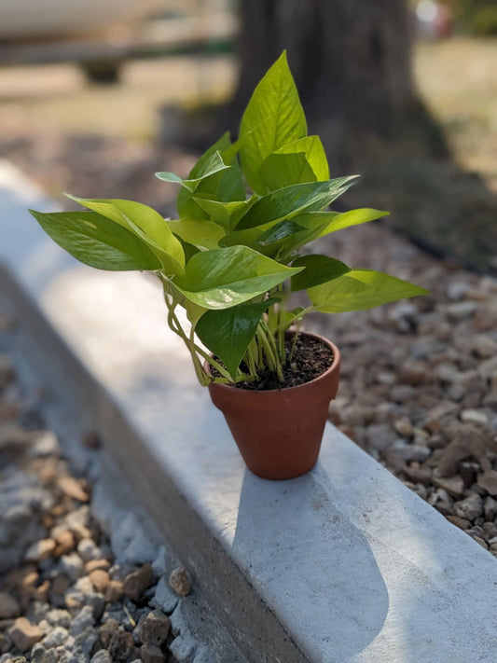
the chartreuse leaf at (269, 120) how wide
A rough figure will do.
Approximately 5 cm
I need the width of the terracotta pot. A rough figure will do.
Approximately 11 cm
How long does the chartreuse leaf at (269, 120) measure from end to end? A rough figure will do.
Approximately 11 cm
